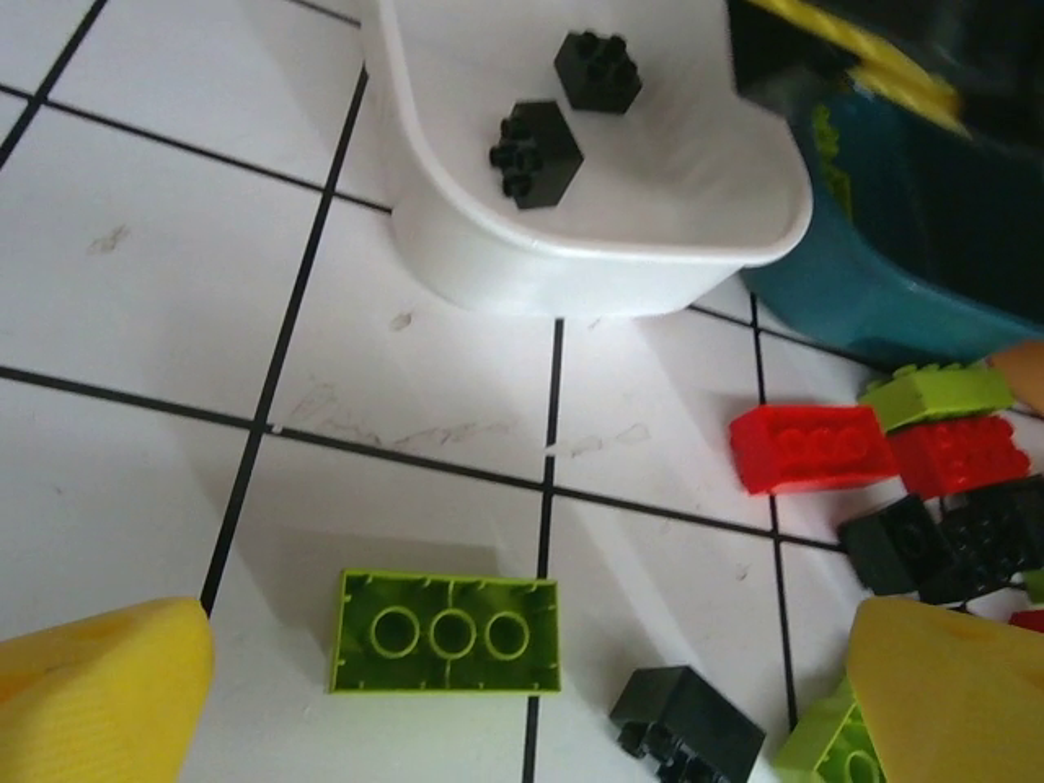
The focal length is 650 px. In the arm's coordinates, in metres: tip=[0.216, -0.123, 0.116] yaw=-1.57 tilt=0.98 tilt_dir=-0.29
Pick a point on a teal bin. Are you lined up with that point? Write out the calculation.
Teal bin: pixel (893, 276)
Where the gripper would land, going straight down: (392, 666)
Error right in the image: about 0.171 m
Error up in the image: about 0.139 m
Image right, in the arm's axes = (cos(yaw), sin(yaw)) = (cos(-1.57), sin(-1.57)) = (0.001, -1.000)
Image up, in the arm's axes = (-sin(yaw), cos(yaw)) = (1.000, 0.001)
Move = error right * image right + error up * image up = 0.171 * (0.001, -1.000) + 0.139 * (1.000, 0.001) = (0.139, -0.171) m
Goal = tip + move = (0.216, -0.123) + (0.139, -0.171) = (0.355, -0.294) m
Distance to move = sqrt(0.139^2 + (-0.171)^2) = 0.220 m
Lined up (within 0.02 m)? 0.220 >= 0.02, so no
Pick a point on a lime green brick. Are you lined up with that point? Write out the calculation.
Lime green brick: pixel (827, 749)
Where the gripper would land, going straight down: (392, 666)
Error right in the image: about 0.139 m
Error up in the image: about -0.022 m
Image right, in the arm's axes = (cos(yaw), sin(yaw)) = (cos(-1.57), sin(-1.57)) = (0.001, -1.000)
Image up, in the arm's axes = (-sin(yaw), cos(yaw)) = (1.000, 0.001)
Move = error right * image right + error up * image up = 0.139 * (0.001, -1.000) + (-0.022) * (1.000, 0.001) = (-0.022, -0.139) m
Goal = tip + move = (0.216, -0.123) + (-0.022, -0.139) = (0.194, -0.262) m
Distance to move = sqrt((-0.022)^2 + (-0.139)^2) = 0.141 m
Lined up (within 0.02 m)? 0.141 >= 0.02, so no
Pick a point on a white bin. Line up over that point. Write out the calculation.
White bin: pixel (690, 191)
Where the gripper would land, going straight down: (392, 666)
Error right in the image: about 0.123 m
Error up in the image: about 0.209 m
Image right, in the arm's axes = (cos(yaw), sin(yaw)) = (cos(-1.57), sin(-1.57)) = (0.001, -1.000)
Image up, in the arm's axes = (-sin(yaw), cos(yaw)) = (1.000, 0.001)
Move = error right * image right + error up * image up = 0.123 * (0.001, -1.000) + 0.209 * (1.000, 0.001) = (0.209, -0.123) m
Goal = tip + move = (0.216, -0.123) + (0.209, -0.123) = (0.425, -0.246) m
Distance to move = sqrt(0.209^2 + (-0.123)^2) = 0.243 m
Lined up to begin with (within 0.02 m)? 0.243 >= 0.02, so no
